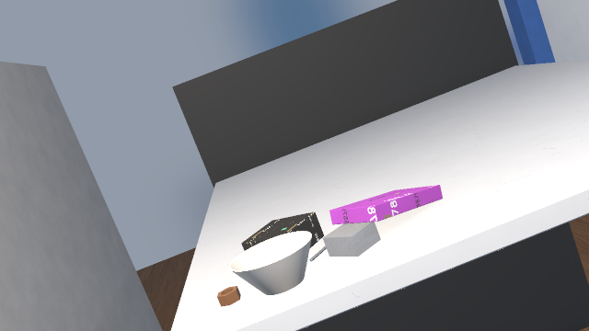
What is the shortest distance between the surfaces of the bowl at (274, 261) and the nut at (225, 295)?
21 mm.
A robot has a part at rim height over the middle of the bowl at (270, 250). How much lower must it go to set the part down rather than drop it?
44 mm.
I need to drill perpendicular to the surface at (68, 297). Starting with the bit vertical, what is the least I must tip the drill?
90 deg.
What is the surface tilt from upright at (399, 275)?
0 deg.
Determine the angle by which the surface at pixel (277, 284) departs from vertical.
31 deg.
